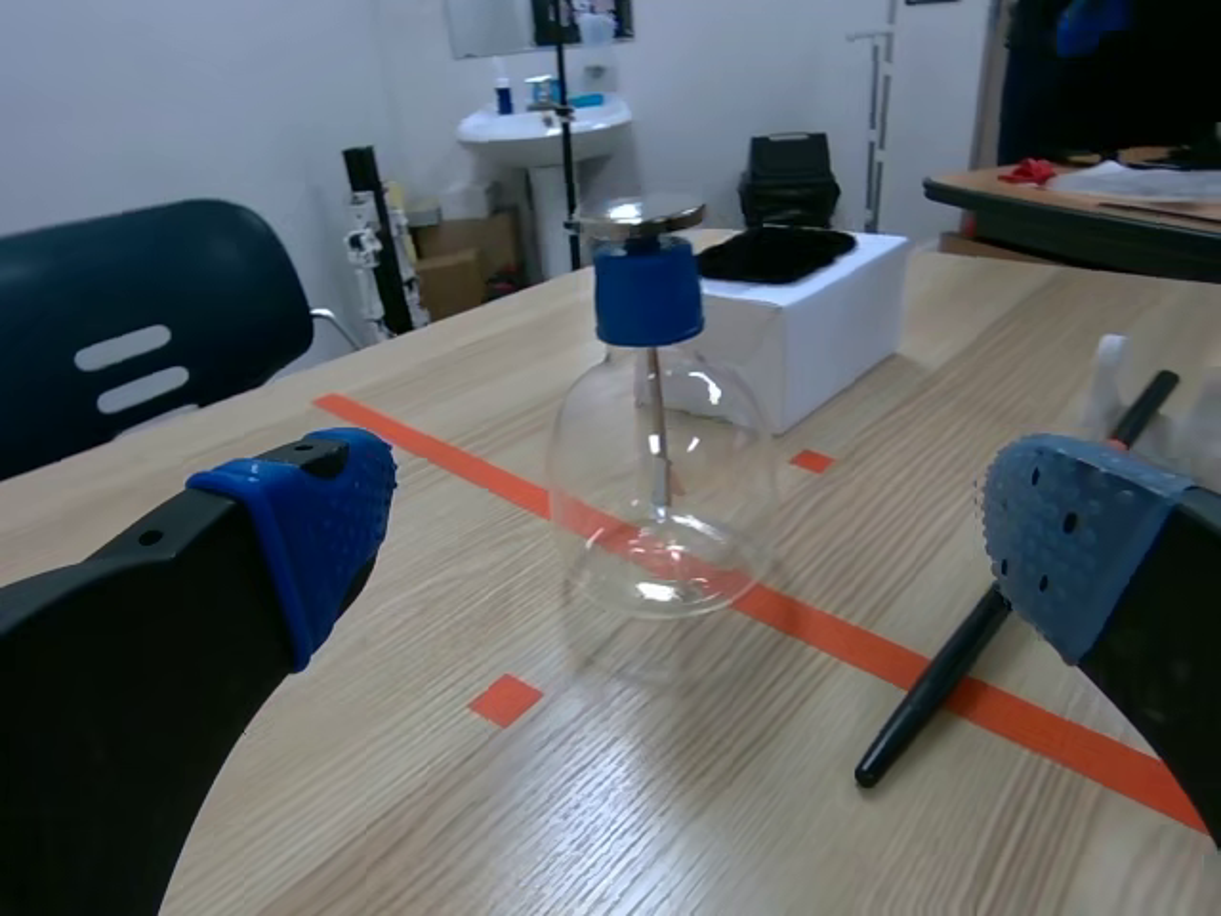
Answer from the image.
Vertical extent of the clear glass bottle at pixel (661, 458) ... 15.4 cm
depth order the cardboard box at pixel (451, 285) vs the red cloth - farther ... the cardboard box
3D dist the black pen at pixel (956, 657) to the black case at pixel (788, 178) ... 238.4 cm
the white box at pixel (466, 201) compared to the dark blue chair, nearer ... the dark blue chair
